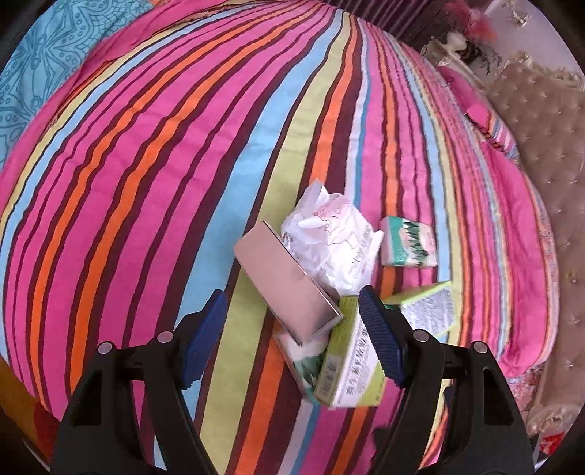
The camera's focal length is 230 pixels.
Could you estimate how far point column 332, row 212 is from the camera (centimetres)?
17.2 centimetres
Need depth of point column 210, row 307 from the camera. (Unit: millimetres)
95 millimetres
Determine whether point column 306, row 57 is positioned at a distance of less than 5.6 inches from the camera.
no
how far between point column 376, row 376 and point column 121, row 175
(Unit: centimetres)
28.6 centimetres
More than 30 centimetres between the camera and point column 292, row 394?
no
